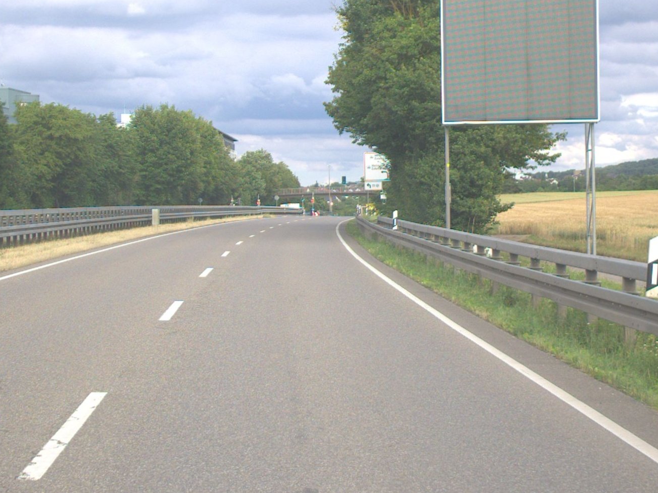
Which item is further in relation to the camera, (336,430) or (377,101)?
(377,101)

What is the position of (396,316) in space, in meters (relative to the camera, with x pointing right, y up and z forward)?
(0.86, -0.89, 21.92)

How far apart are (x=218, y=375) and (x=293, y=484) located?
5.52 meters

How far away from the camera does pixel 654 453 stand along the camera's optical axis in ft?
34.0

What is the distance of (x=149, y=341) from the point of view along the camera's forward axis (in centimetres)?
1790

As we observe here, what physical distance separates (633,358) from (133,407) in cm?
584

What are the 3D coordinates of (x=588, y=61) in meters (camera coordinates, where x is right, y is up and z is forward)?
(5.94, 4.21, 39.59)

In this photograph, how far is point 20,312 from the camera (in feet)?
71.7

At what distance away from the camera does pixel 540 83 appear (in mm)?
39711

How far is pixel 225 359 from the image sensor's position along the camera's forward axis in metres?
16.2

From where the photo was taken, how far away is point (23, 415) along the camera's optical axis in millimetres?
11840

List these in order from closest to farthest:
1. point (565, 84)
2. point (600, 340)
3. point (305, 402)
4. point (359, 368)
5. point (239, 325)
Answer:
point (305, 402)
point (359, 368)
point (600, 340)
point (239, 325)
point (565, 84)

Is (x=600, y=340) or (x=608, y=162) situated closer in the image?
(x=600, y=340)

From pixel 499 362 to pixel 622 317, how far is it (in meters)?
1.50

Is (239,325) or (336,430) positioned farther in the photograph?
(239,325)

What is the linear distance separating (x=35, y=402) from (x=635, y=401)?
4478 millimetres

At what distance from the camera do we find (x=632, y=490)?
912cm

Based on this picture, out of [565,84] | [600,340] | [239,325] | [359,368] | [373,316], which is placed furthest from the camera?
[565,84]

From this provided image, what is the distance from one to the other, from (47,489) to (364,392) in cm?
484

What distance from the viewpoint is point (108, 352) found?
16.6m

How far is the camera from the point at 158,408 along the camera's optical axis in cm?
1243

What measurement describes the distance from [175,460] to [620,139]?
101 ft

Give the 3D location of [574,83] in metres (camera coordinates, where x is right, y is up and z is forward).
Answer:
(5.63, 3.72, 39.66)
